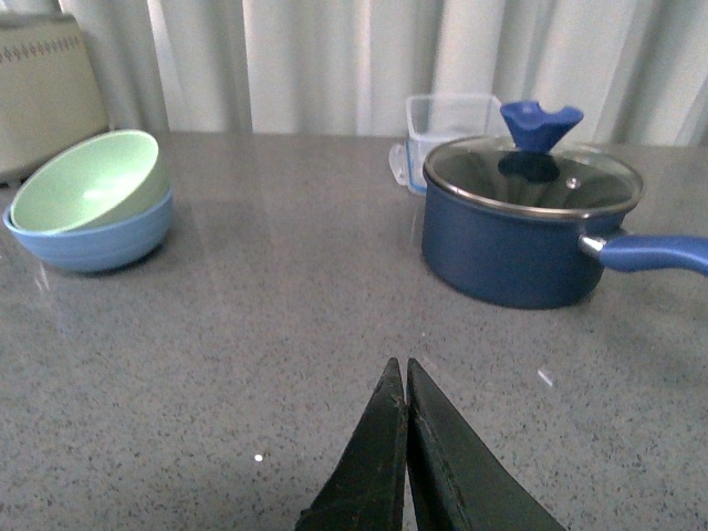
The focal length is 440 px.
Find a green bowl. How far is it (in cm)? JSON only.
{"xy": [106, 179], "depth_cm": 43.8}
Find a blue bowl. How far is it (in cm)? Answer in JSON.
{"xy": [112, 246], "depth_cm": 35.5}
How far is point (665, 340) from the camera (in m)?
0.32
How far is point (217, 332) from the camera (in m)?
0.33
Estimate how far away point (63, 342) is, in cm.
31.8
